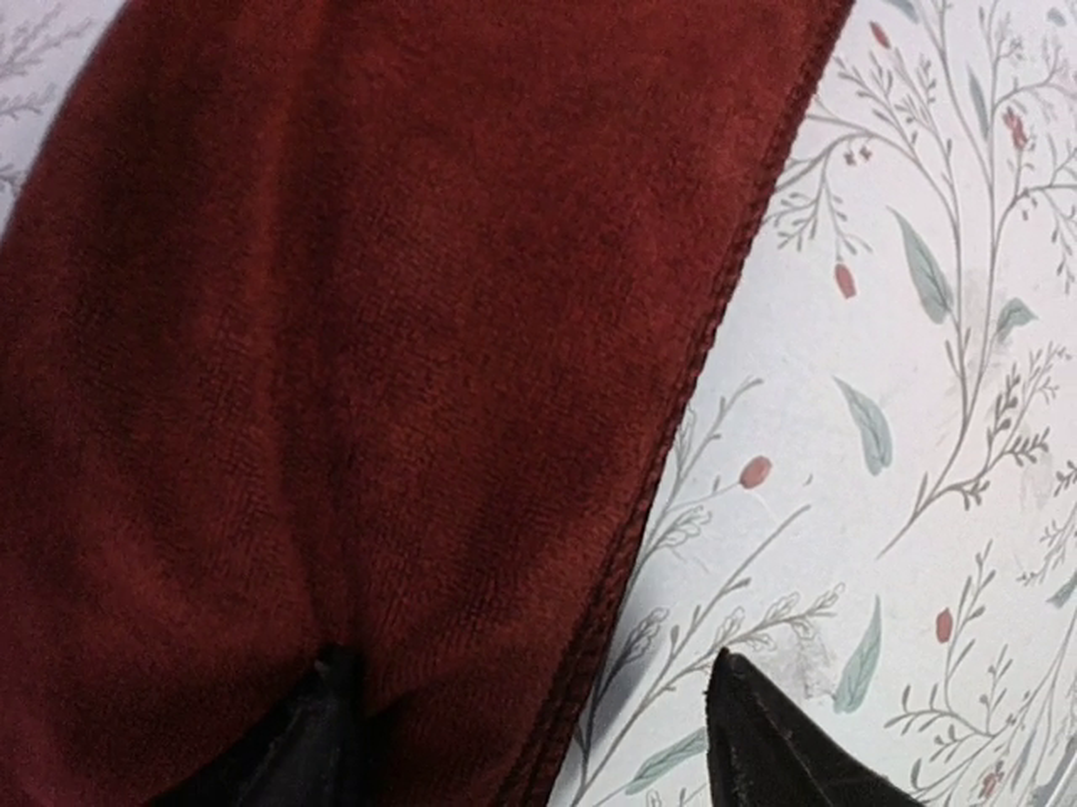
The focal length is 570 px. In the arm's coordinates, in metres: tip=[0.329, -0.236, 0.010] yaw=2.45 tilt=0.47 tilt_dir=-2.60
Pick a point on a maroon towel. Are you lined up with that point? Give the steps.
Maroon towel: at (367, 278)
Going straight down, the gripper lands at: (535, 685)
Offset right in the picture ~ -0.026 m
Offset up in the picture ~ 0.071 m
Picture right, in the arm's axes = (cos(yaw), sin(yaw)) = (cos(2.45), sin(2.45)) = (-0.770, 0.638)
Picture up, in the arm's axes = (-sin(yaw), cos(yaw)) = (-0.638, -0.770)
Move = offset right * picture right + offset up * picture up = -0.026 * (-0.770, 0.638) + 0.071 * (-0.638, -0.770) = (-0.025, -0.071) m
Target = tip + move = (0.329, -0.236) + (-0.025, -0.071) = (0.304, -0.307) m
Distance to move = sqrt((-0.025)**2 + (-0.071)**2) = 0.075 m
Lined up (within 0.02 m)? 0.075 >= 0.02, so no
